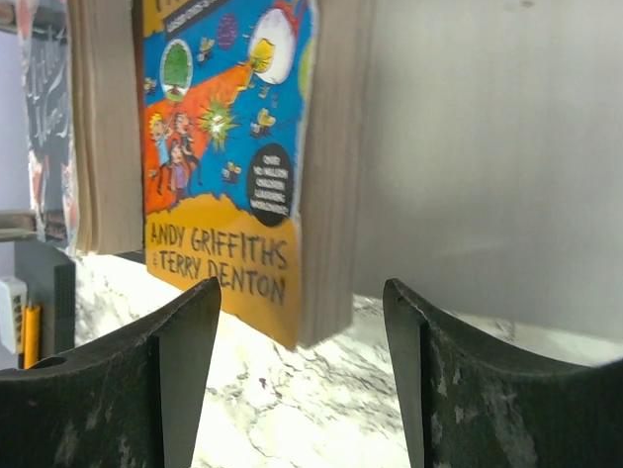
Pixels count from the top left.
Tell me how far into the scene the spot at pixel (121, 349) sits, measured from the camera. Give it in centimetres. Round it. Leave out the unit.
8
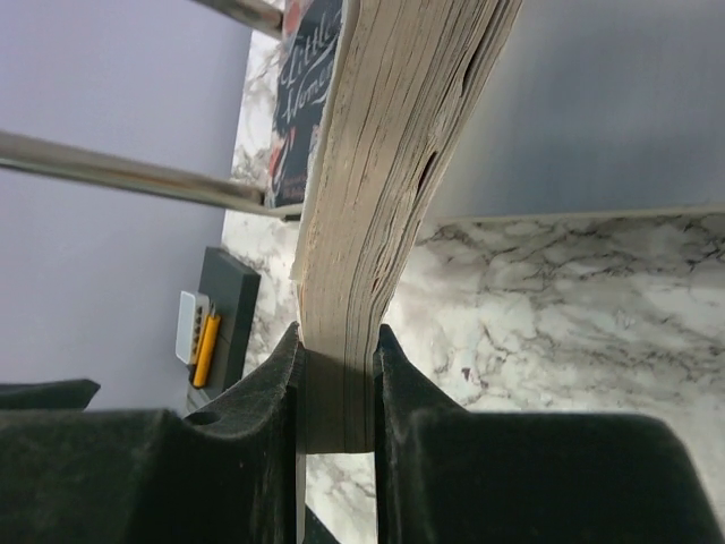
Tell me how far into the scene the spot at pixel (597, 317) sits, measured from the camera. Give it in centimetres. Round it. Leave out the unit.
25
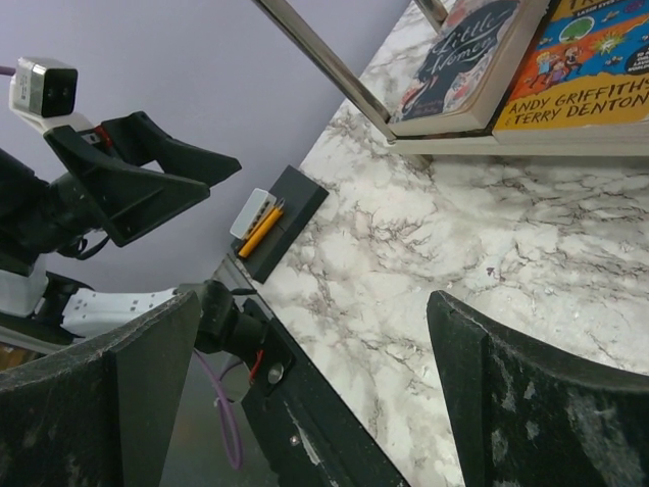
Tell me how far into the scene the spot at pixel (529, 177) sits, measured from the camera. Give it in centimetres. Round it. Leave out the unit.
42
